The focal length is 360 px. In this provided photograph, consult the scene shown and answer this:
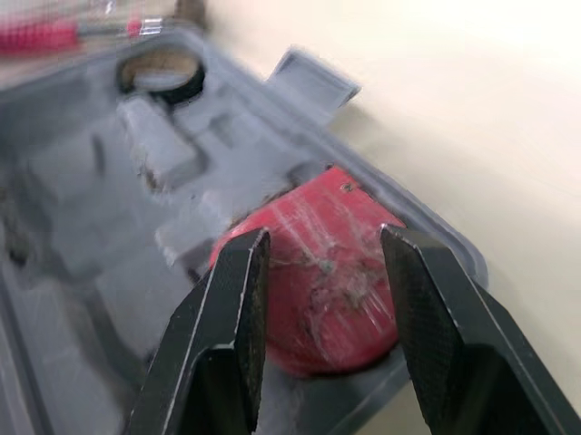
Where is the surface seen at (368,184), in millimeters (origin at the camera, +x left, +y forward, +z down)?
(-29, 134, -12)

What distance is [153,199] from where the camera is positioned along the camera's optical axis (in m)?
0.141

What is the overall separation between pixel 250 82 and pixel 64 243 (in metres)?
0.111

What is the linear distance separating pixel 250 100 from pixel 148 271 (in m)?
0.096

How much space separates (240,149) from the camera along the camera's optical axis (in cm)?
15.5

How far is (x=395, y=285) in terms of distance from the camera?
84 mm

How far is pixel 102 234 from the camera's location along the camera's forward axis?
0.432 ft

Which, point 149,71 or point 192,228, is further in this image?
point 149,71

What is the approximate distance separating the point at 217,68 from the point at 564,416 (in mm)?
192

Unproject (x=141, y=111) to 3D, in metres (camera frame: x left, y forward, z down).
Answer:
(0.071, 0.168, -0.050)

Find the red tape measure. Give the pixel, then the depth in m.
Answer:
(317,299), 0.094 m

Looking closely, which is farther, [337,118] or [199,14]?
[199,14]

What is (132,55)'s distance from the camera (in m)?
0.183

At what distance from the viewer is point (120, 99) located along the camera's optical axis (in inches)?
7.06

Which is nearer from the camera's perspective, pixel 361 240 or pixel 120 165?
pixel 361 240

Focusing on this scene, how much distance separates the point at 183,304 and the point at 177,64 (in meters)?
0.165

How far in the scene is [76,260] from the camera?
12.4 cm

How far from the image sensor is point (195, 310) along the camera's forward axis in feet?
0.203
